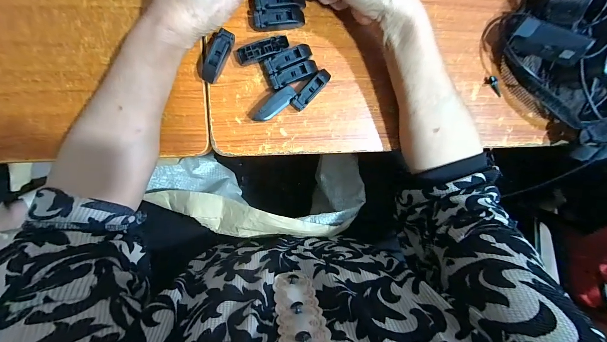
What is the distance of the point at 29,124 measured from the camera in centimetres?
27.1

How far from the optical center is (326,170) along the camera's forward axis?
0.436m

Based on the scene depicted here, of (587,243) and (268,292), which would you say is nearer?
(268,292)

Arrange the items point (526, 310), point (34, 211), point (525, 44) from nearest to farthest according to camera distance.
point (526, 310) < point (34, 211) < point (525, 44)

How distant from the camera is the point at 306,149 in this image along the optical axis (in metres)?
0.312

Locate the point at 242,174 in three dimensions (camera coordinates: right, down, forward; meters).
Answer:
(-0.150, 0.008, 0.641)

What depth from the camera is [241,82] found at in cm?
29.4

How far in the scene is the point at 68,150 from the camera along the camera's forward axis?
23.3 cm

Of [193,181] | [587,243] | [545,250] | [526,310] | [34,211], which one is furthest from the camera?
[545,250]

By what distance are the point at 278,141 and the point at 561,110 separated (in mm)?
352

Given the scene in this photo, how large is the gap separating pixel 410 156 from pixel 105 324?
32.0 cm

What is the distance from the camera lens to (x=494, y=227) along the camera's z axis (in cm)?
24.1

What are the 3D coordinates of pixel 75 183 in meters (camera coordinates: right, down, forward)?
(-0.201, 0.011, 0.231)

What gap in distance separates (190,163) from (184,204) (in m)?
0.129

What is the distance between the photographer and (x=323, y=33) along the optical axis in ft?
1.001

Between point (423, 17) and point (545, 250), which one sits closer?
point (423, 17)

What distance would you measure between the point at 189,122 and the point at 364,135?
0.204 metres

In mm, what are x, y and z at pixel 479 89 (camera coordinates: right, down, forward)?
(228, -105, 341)

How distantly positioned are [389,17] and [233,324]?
304 mm

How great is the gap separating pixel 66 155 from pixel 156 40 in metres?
0.130

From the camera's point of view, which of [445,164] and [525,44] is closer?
[445,164]

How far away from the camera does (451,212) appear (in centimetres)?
27.3

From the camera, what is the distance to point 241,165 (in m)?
0.641
